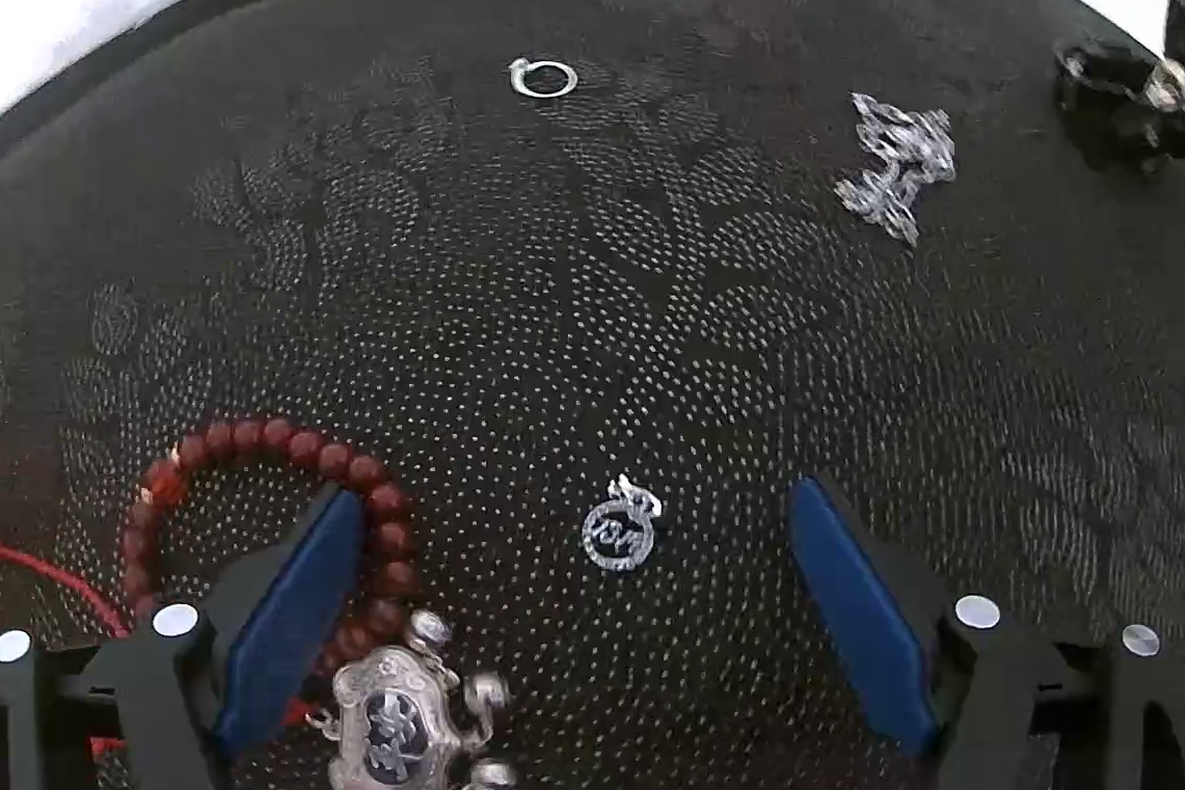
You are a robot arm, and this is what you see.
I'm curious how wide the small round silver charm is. ~0.5in.
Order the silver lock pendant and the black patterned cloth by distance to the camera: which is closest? The silver lock pendant.
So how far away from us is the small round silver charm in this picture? ~3.9in.
